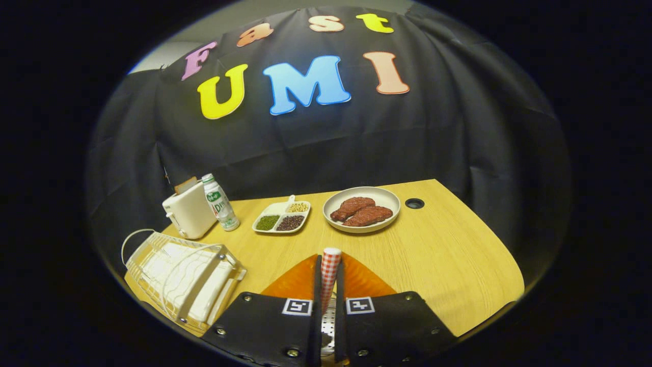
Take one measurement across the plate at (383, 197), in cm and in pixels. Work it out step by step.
Actual size ≈ 20.3 cm
Edges: (323, 209), (399, 209)
Apparent size = 399 − 323 = 76 px
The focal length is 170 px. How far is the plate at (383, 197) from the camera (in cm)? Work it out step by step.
Depth = focal length × actual size / apparent size = 170 × 20.3 / 76 = 45.4 cm
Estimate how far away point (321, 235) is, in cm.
37.8
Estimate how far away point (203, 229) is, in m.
0.403
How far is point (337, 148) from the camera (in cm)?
67.8
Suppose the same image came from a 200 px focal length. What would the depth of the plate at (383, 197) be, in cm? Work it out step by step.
Depth = focal length × actual size / apparent size = 200 × 20.3 / 76 = 53.4 cm
